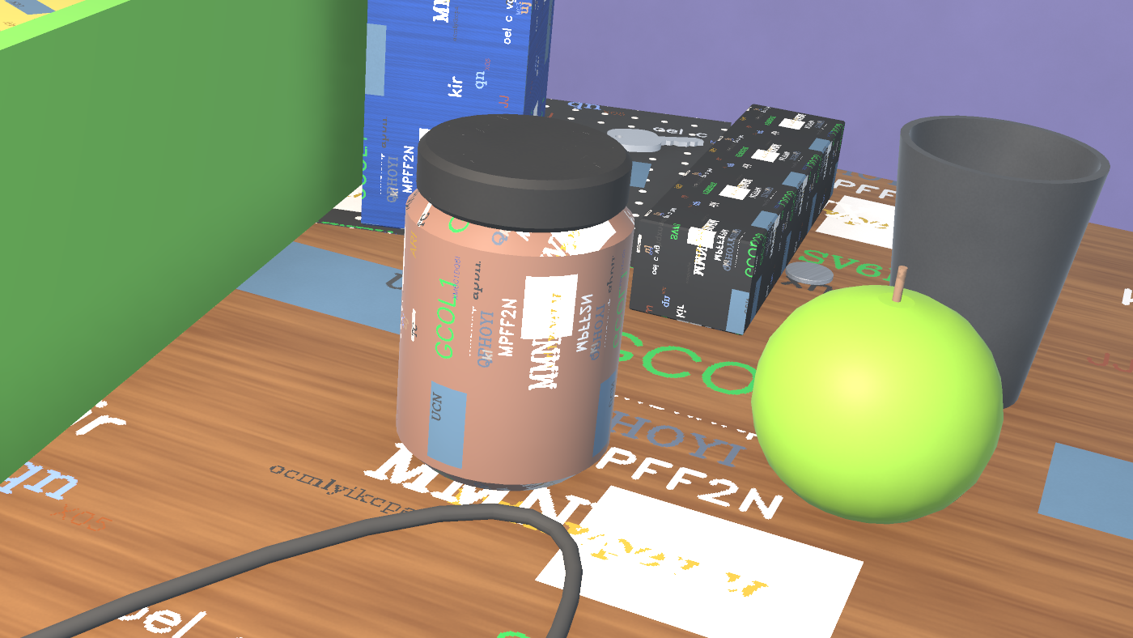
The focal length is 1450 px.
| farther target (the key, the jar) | the key |
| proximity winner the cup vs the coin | the cup |
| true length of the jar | 4.3 in |
